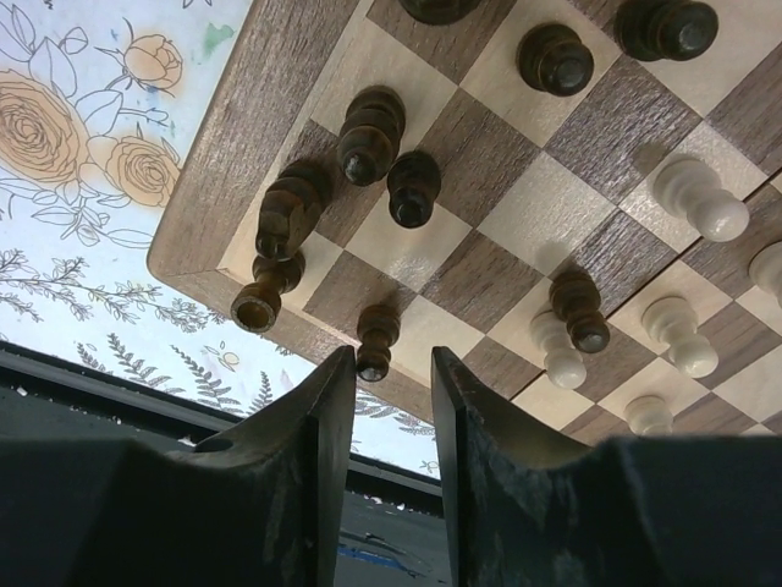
tool tip to the square chequered wooden board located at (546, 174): 7 centimetres
required lateral move for the dark pawn located at (655, 29): Right
end effector approach offset of the dark pawn located at (655, 29): 3 centimetres
